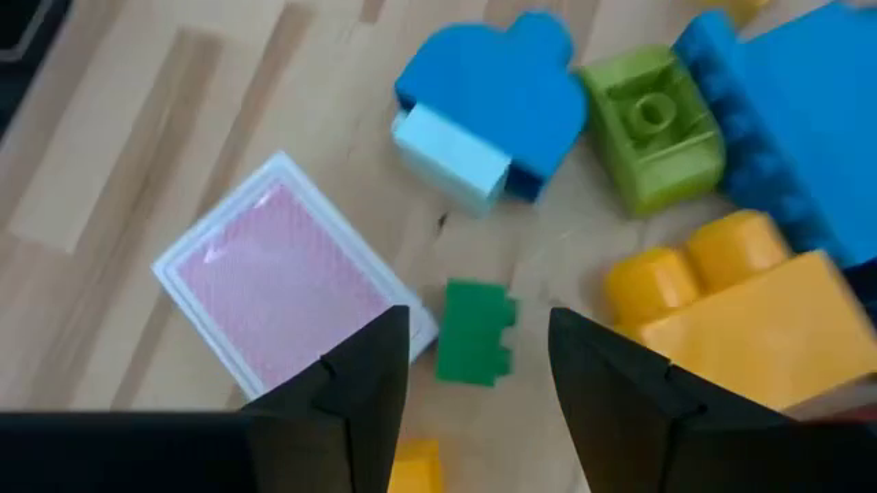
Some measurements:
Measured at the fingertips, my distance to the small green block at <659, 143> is 103 millimetres.
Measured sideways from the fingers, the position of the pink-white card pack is 69 millimetres to the left.
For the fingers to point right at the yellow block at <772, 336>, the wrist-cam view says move down.
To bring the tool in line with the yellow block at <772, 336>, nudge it right.
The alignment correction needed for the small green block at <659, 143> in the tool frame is 69 millimetres to the right and 35 millimetres up.
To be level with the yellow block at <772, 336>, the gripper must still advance 20 millimetres.
